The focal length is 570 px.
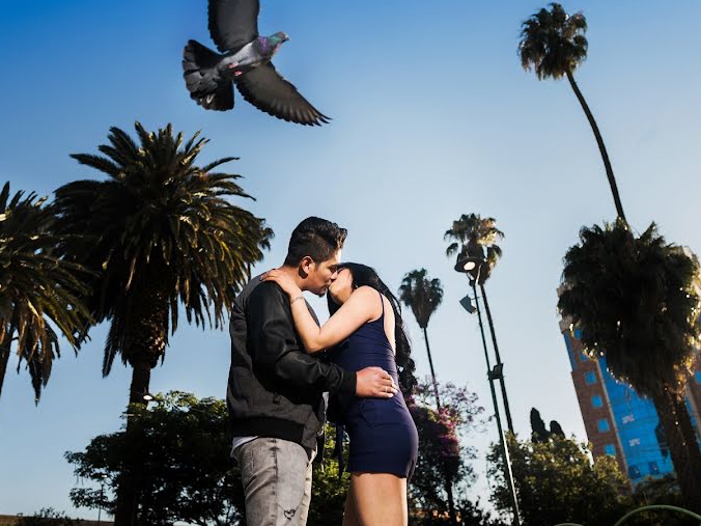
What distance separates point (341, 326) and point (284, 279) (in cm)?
33

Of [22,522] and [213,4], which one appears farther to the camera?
[22,522]

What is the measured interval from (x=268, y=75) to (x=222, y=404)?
1759 centimetres

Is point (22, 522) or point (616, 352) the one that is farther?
point (22, 522)

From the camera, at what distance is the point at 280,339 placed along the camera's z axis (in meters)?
2.27

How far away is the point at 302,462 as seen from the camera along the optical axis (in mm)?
2235

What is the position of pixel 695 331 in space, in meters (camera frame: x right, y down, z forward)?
(10.46, 2.08, 17.77)

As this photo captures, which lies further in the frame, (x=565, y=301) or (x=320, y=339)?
(x=565, y=301)

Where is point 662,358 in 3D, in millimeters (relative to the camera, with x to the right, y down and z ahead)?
(9242, 2838, 17336)

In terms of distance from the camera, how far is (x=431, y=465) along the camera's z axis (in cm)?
2804

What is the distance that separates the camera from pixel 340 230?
2.68 m

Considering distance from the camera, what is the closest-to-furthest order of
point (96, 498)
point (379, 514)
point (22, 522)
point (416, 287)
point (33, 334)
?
point (379, 514) → point (33, 334) → point (96, 498) → point (22, 522) → point (416, 287)

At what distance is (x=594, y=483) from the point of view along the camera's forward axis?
88.7ft

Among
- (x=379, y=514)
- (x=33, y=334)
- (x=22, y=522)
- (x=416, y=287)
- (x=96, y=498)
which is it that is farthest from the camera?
(x=416, y=287)

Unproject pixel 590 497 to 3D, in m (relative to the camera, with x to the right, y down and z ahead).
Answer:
(10.77, 10.55, 26.15)

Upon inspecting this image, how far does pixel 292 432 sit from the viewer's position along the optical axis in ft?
7.36

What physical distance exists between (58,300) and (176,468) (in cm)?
734

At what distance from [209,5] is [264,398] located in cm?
476

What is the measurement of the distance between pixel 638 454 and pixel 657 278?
172ft

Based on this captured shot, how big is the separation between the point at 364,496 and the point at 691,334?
1835 centimetres

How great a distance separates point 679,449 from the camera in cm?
1617

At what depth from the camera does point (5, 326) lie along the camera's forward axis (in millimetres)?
15610

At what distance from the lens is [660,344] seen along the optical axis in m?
17.5
